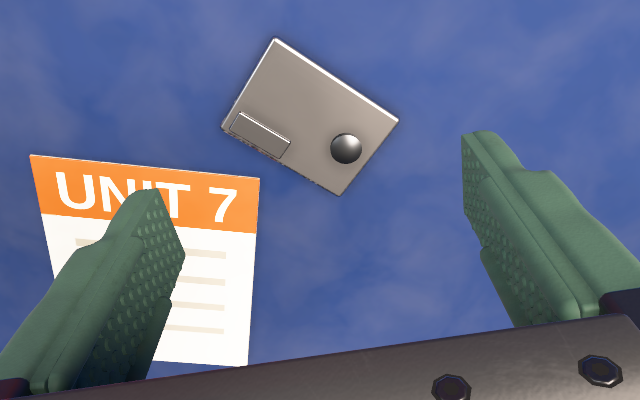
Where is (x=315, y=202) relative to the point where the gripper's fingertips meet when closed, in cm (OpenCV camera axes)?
(-0.1, 0.2, 11.1)

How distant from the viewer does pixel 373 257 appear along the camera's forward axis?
285 millimetres

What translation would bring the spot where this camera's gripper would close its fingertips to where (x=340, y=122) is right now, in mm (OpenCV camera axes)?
(12, -38, 82)

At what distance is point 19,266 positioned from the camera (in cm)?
28.5

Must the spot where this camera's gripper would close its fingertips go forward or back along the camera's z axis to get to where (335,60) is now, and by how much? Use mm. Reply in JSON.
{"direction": "forward", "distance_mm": 71}

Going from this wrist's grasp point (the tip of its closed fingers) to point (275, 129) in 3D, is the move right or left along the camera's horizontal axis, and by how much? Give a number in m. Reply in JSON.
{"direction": "left", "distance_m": 0.020}

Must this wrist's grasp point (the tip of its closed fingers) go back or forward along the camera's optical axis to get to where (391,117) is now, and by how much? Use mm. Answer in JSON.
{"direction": "forward", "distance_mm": 81}

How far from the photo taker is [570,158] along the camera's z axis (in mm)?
253

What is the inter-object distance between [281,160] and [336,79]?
0.051 m

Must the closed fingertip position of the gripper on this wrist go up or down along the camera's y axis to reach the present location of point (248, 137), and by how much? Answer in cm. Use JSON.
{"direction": "up", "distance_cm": 3.1}

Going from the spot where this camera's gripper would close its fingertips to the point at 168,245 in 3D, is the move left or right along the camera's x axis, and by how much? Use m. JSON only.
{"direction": "left", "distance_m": 0.046}

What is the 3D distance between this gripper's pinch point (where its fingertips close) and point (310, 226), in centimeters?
12.0

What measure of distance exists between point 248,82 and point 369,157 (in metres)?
0.072

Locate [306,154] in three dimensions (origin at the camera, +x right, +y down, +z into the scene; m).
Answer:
(-0.007, -0.023, 0.244)

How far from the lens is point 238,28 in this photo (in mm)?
217

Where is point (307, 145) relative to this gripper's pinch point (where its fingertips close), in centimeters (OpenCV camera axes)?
(-0.4, -2.7, 8.8)

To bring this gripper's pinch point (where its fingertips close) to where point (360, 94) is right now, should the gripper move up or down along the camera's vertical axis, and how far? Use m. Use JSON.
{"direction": "up", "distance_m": 0.051}

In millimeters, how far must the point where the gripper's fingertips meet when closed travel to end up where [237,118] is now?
95

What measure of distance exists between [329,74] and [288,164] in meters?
0.051

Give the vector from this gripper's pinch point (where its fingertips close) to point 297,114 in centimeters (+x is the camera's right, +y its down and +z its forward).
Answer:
(-0.9, -4.2, 7.9)
